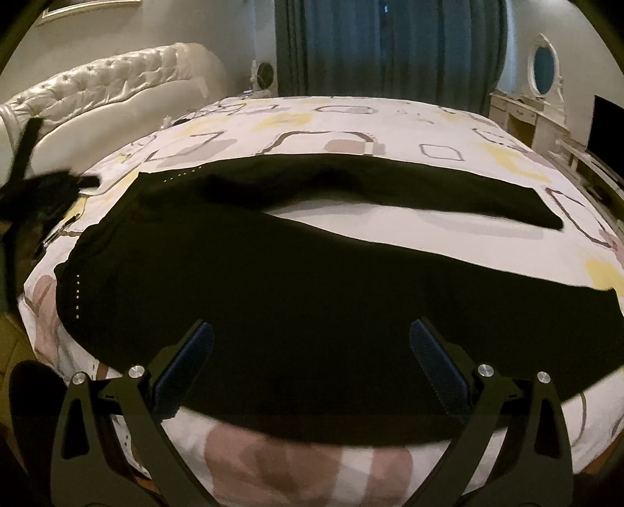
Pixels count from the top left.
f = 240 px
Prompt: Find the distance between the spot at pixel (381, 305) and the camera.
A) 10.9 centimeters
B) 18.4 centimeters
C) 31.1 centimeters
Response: B

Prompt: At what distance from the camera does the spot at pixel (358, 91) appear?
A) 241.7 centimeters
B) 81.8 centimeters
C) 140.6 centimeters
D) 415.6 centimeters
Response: A

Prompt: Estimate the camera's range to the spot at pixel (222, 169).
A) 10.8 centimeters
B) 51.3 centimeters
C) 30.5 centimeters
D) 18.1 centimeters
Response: C

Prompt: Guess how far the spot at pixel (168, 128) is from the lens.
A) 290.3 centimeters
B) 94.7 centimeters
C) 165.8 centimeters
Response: B

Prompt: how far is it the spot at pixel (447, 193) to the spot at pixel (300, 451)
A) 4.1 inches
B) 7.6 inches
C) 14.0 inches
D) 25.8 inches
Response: C

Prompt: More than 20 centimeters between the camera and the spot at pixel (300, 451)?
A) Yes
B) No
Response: B

